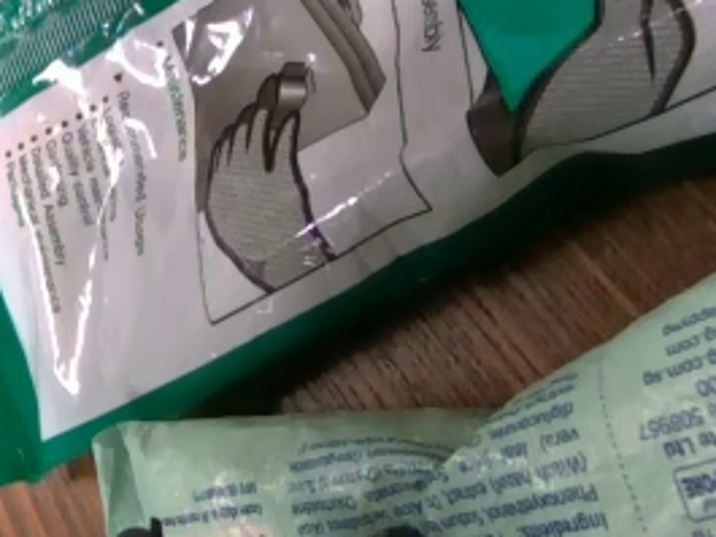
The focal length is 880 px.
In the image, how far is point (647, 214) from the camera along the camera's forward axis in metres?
0.110

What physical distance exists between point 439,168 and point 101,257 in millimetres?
66

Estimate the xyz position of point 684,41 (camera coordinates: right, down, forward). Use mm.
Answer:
(32, -23, 90)

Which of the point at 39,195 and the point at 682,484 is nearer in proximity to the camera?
the point at 682,484

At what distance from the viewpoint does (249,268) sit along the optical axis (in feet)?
0.399

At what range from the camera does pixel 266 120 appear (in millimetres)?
123

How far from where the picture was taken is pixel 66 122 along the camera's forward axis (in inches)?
5.87

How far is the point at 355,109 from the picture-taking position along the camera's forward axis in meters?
0.113

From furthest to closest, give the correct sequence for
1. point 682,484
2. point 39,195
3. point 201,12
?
1. point 39,195
2. point 201,12
3. point 682,484

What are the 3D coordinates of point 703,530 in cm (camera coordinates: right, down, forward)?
(3.1, 2.4, 8.2)

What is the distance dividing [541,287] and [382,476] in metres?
0.033

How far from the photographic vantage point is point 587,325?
4.49 inches

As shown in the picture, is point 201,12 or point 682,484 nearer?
point 682,484

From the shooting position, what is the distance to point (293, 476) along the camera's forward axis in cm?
11.2

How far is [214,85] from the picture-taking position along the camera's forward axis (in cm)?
13.0

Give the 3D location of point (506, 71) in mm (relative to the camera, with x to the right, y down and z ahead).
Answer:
(16, -22, 100)

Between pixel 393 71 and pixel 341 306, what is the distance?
0.103ft

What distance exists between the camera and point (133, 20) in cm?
14.1

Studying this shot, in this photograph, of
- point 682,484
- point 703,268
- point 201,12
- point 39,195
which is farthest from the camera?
point 39,195

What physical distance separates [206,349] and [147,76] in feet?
0.151

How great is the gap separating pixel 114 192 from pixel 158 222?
12 mm

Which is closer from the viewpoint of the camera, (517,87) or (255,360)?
(517,87)

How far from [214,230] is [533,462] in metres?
0.058
